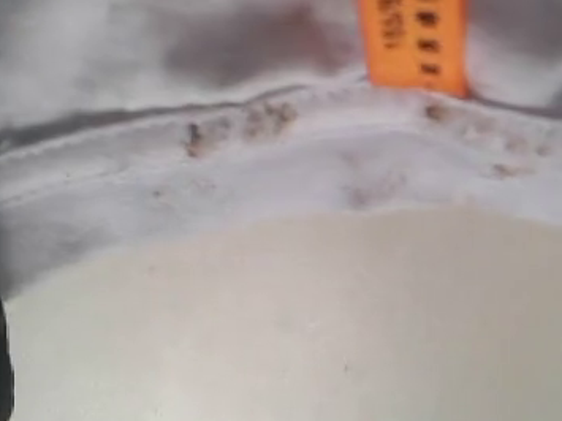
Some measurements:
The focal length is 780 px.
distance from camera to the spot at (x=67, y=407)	15.5 centimetres
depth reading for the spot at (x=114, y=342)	14.8 centimetres
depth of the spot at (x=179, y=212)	13.2 centimetres
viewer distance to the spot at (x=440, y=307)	15.2 centimetres
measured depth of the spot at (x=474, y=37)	11.4 centimetres
